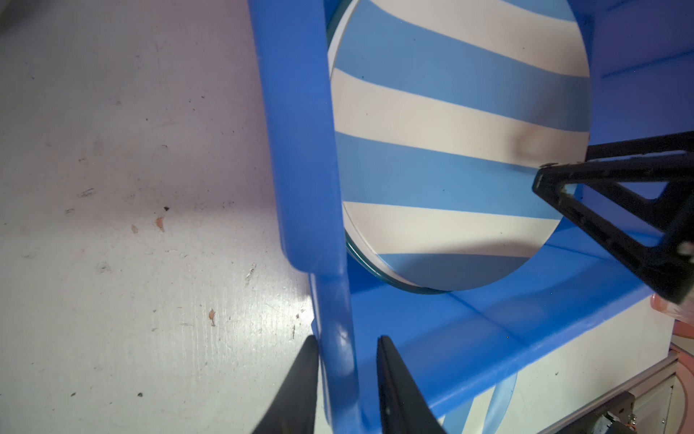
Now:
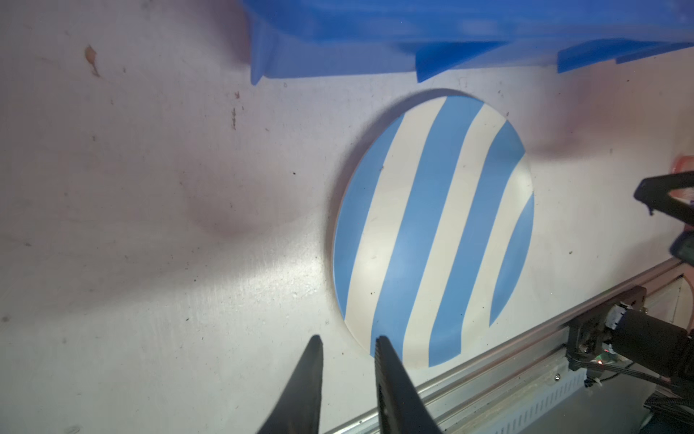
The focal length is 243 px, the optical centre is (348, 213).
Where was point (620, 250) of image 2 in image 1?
[606, 363]
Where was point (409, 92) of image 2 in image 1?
hidden
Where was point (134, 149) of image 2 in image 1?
[229, 368]
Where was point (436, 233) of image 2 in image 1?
hidden
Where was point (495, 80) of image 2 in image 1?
hidden
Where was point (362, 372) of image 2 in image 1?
out of view
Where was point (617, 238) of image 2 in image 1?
[602, 354]
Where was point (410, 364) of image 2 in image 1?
out of view
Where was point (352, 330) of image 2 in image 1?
out of view
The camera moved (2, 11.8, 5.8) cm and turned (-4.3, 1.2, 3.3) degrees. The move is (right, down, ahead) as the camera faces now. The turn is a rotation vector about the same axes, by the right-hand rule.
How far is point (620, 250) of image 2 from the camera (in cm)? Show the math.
In image 1: (606, 363)
Lens distortion: small, but non-square pixels can throw off triangulation
Depth by eye ≈ 34.5 cm
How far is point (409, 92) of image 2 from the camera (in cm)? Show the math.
In image 1: hidden, so can't triangulate
Depth by eye ≈ 16.5 cm
